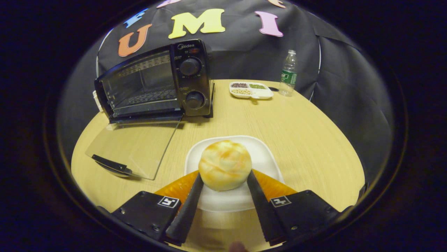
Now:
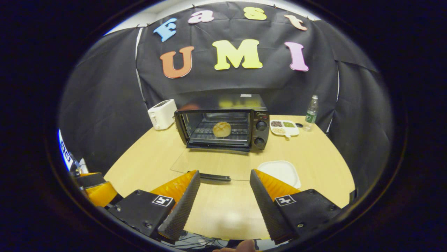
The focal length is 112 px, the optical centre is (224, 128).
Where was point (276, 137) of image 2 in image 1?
[236, 101]
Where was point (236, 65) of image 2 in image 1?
[193, 32]
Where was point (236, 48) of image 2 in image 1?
[197, 17]
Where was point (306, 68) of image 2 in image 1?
[279, 34]
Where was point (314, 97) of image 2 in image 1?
[291, 51]
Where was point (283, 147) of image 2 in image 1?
[248, 114]
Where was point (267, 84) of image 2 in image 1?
[230, 48]
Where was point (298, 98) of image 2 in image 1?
[271, 65]
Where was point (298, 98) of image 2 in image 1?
[272, 64]
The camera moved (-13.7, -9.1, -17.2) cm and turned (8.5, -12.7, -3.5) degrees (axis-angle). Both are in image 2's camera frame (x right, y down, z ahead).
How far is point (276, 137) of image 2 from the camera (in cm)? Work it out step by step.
In image 1: (236, 101)
Lens distortion: too large to triangulate
Depth by eye ~ 49.6 cm
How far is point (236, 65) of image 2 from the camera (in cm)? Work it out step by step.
In image 1: (193, 32)
Lens distortion: too large to triangulate
Depth by eye ~ 70.3 cm
